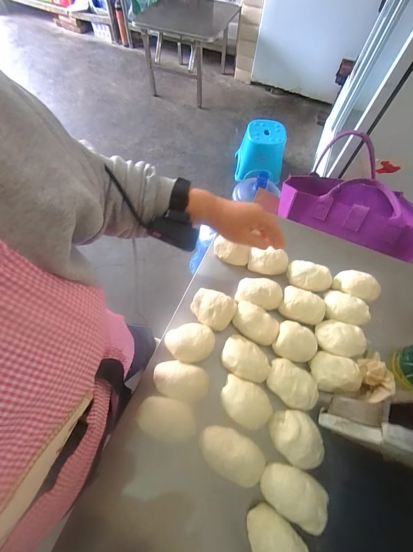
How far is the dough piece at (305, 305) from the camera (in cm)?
45.3
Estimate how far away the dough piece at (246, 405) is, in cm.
38.1
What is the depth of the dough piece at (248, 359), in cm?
41.7
